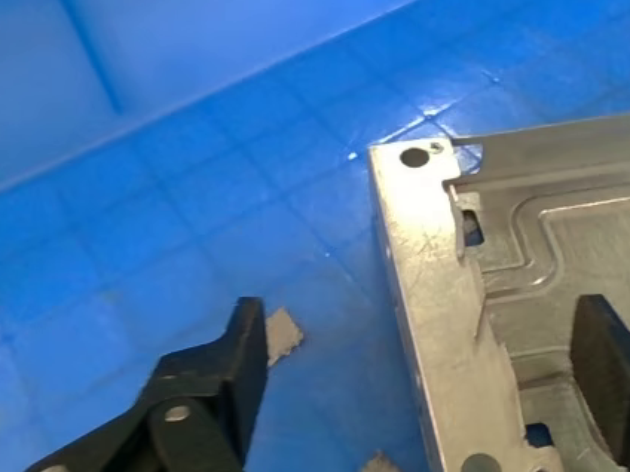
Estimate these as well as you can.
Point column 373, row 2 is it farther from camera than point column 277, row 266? Yes
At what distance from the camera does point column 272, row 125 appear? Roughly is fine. 35 cm from the camera.
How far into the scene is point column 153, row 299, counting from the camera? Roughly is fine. Point column 153, row 299 sits about 28 cm away.
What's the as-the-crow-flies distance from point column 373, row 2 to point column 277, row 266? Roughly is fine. Close to 19 cm.
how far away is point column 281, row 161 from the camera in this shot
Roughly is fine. 33 cm, roughly.
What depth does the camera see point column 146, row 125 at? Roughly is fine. Its depth is about 36 cm.
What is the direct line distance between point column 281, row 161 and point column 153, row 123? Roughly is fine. ~8 cm
